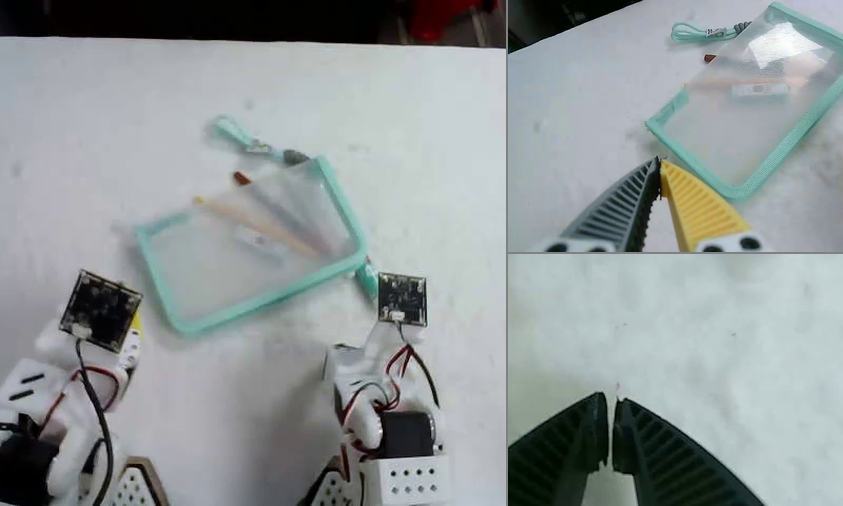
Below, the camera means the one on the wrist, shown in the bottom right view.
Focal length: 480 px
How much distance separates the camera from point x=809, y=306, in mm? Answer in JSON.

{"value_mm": 162}

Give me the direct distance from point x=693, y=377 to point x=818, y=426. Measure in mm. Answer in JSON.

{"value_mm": 43}

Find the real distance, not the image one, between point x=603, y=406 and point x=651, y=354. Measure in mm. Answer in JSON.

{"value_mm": 31}

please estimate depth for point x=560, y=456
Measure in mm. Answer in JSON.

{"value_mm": 114}

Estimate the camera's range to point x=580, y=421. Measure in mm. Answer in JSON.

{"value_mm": 127}

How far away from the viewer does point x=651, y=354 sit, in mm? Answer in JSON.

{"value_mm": 159}

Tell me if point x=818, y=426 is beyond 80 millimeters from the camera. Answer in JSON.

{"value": true}

